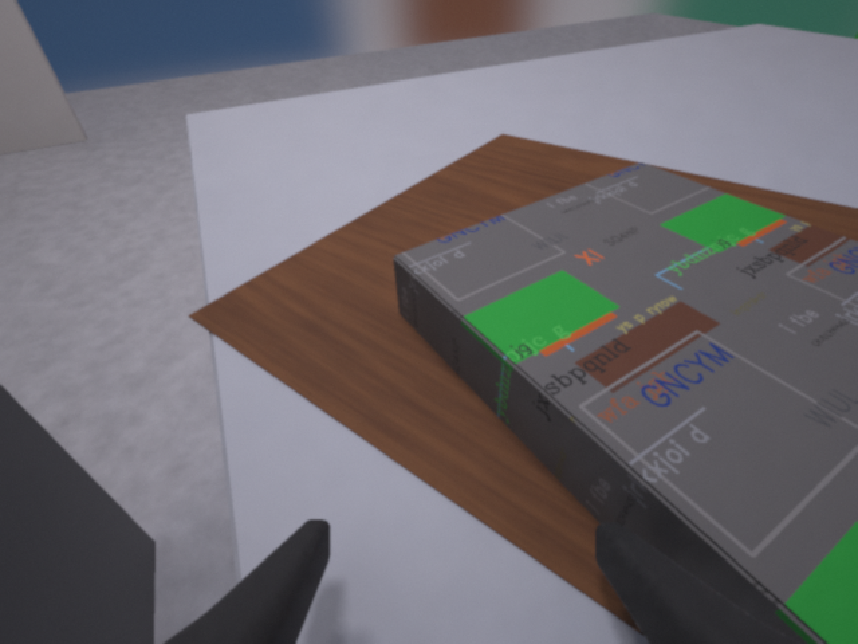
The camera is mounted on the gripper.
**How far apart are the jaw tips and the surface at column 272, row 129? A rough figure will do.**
about 17 inches

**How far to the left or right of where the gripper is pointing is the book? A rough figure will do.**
right by 3 inches

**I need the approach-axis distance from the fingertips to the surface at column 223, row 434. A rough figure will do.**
about 2 inches

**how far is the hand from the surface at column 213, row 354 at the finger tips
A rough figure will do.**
about 6 inches

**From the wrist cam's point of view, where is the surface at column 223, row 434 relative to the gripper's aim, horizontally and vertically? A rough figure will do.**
left by 3 inches; up by 1 inch

